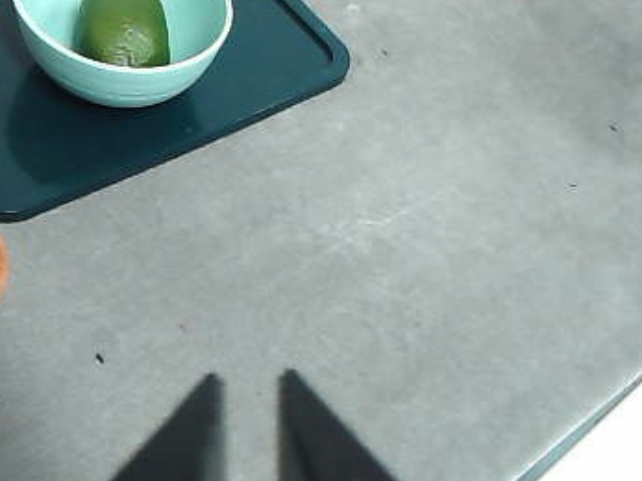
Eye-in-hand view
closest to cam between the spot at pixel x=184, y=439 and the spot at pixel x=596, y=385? When the spot at pixel x=184, y=439 and the spot at pixel x=596, y=385 are compared by distance to the camera, the closer is the spot at pixel x=184, y=439.
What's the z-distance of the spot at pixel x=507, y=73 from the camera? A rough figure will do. The z-distance from the camera to the spot at pixel x=507, y=73 is 590 millimeters.
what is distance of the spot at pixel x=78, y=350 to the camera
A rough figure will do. The depth of the spot at pixel x=78, y=350 is 382 millimeters.
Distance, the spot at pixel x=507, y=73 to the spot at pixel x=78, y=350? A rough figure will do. From the spot at pixel x=507, y=73 to the spot at pixel x=78, y=350 it is 359 millimeters.
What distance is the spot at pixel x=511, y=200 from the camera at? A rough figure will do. From the viewpoint of this photo, the spot at pixel x=511, y=200 is 521 millimeters away.
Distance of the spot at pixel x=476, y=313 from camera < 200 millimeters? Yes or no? No
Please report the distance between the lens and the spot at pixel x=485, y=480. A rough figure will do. The spot at pixel x=485, y=480 has a depth from the camera of 408 millimeters.
